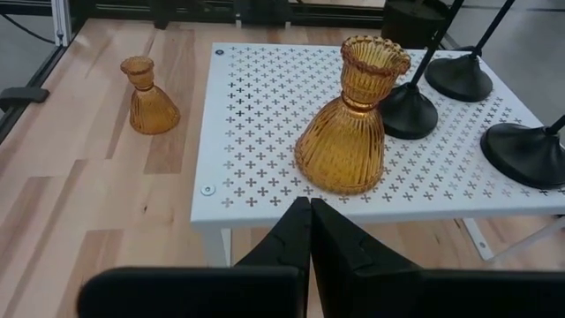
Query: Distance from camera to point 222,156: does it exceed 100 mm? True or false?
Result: true
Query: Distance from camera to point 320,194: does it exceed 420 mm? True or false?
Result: false
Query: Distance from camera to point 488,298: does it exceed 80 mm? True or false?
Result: false
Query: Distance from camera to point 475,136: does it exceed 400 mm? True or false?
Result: false
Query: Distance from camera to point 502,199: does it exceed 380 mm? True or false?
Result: false
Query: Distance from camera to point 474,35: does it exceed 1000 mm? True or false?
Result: true
